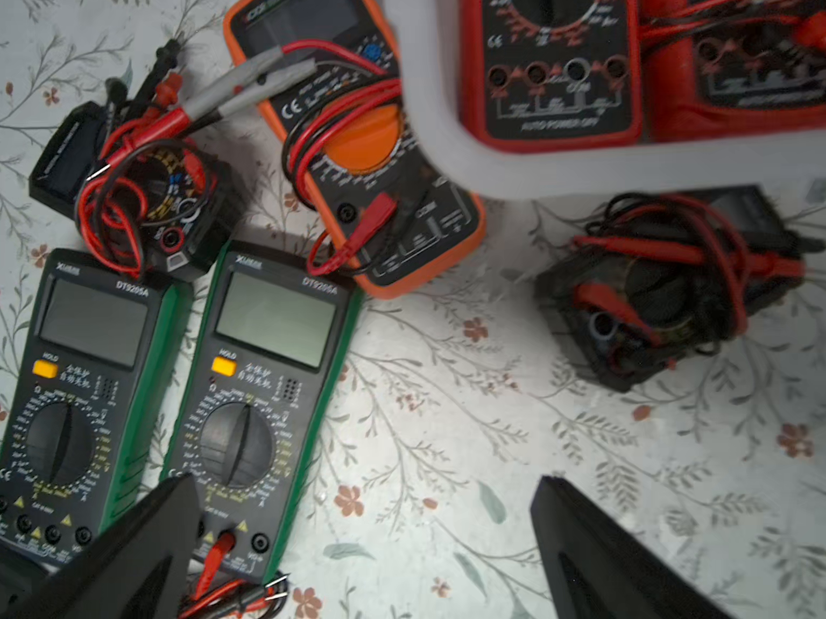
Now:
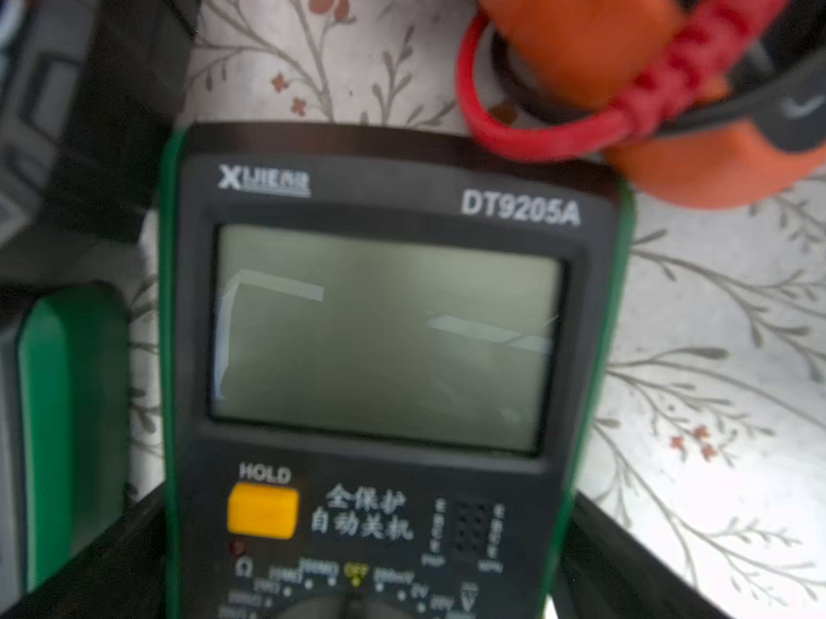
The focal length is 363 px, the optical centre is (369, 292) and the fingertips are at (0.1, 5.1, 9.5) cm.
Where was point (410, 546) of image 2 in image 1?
[268, 391]
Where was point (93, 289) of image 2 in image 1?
[187, 285]
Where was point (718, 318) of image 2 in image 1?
[419, 349]
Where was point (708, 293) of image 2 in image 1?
[416, 338]
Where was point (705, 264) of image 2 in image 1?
[416, 326]
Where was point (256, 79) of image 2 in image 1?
[261, 223]
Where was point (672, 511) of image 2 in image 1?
[395, 433]
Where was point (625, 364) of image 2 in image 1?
[380, 360]
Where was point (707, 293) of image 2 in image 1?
[416, 338]
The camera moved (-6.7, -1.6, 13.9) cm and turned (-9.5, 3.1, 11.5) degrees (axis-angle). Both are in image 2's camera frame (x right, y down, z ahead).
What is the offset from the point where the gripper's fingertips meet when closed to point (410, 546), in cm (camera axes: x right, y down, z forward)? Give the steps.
Same point in image 1: (268, 391)
Lens distortion: small
Without the rotation = (268, 391) rotated by (9.5, -3.1, -11.5) degrees = (266, 349)
Shift in y = 349 - 546 = -197 px
Pixels from centre = 349 - 292 = 57 px
Depth = (focal length × move down - pixels from centre × move ahead) / shift = (363 × (-1.6) - 57 × 13.9) / (-197) = (-580.8 - 792.3) / (-197) = -1373.1 / (-197) = 7.0 cm
Right of the camera ≈ 0.8 cm
Down from the camera ≈ 4.5 cm
Offset = (right, down, depth) - fingertips = (0.8, 4.5, 7.0) - (0.1, 5.1, 9.5) = (0.7, -0.6, -2.5) cm
Between the fingers? maybe
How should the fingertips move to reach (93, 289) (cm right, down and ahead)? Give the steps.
Same point in image 1: (187, 285)
Lens distortion: small
Without the rotation = (187, 285) rotated by (9.5, -3.1, -11.5) degrees = (156, 264)
Shift in x = 156 - 93 = 63 px
Pixels from centre = 156 - 369 = -213 px
Depth = (focal length × move right - pixels from centre × move ahead) / shift = (363 × (-6.7) - (-213) × 13.9) / 63 = (-2432.1 - (-2960.7)) / 63 = 528.6 / 63 = 8.4 cm
Right of the camera = (x - centre x) × depth / focal length = (93 - 369) × 8.4 / 363 = -6.4 cm
Down from the camera = (y - centre y) × depth / focal length = (289 - 292) × 8.4 / 363 = -0.1 cm
Offset = (right, down, depth) - fingertips = (-6.4, -0.1, 8.4) - (0.1, 5.1, 9.5) = (-6.5, -5.2, -1.1) cm
Between the fingers? no
